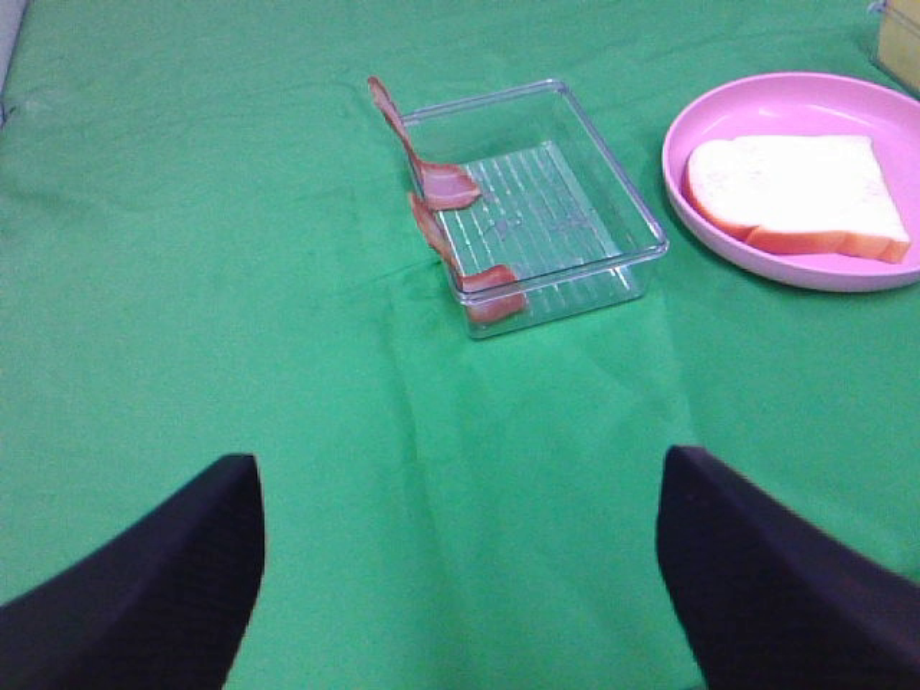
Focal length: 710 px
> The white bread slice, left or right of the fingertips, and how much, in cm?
22.4 centimeters to the right.
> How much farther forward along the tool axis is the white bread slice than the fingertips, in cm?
37.1 centimeters.
